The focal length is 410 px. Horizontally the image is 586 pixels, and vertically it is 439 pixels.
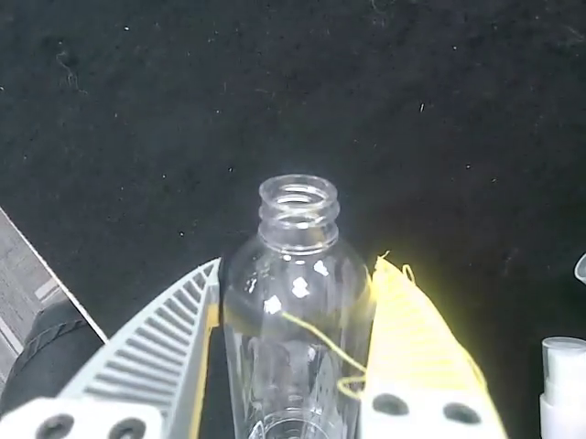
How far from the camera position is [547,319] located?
0.182 meters

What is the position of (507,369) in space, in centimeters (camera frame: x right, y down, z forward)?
(9.7, 6.8, 18.7)

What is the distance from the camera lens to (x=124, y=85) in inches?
7.83

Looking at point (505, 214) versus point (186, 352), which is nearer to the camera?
point (186, 352)

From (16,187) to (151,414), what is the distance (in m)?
0.194

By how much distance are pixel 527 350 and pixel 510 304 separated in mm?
23

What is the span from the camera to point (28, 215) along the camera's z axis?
8.61 inches

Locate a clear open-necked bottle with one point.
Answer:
(295,275)

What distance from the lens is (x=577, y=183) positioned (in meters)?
0.180

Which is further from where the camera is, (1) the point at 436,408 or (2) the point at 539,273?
(2) the point at 539,273

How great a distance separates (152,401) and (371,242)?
136 millimetres

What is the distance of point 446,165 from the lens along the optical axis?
0.624 ft

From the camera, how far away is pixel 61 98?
205 millimetres

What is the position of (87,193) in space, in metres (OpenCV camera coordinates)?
(-0.105, -0.013, 0.213)

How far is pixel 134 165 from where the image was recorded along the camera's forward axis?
0.676 feet

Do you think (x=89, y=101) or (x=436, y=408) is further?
(x=89, y=101)

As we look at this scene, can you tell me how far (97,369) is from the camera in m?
0.086

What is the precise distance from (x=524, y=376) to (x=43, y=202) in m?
0.249
